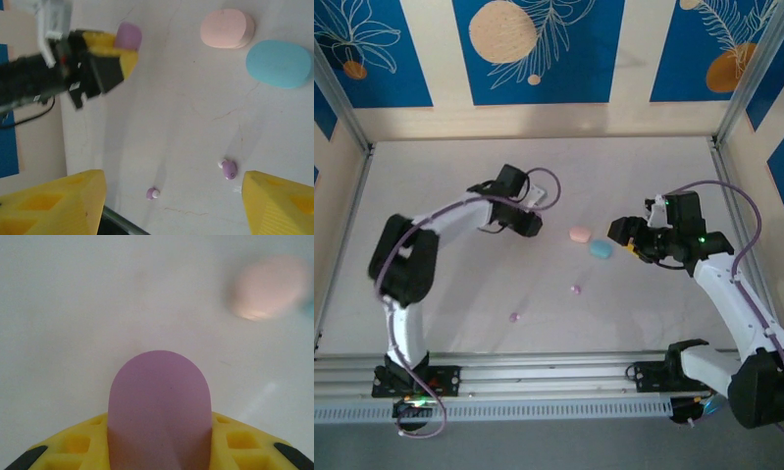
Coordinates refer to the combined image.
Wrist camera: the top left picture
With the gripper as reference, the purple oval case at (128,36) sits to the left.
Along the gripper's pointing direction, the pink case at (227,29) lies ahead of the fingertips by 174 millimetres.
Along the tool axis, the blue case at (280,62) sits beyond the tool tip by 122 millimetres.
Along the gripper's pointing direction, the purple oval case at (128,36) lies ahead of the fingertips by 227 millimetres.
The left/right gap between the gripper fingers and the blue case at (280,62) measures 95 millimetres right.
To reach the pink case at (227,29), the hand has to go right.
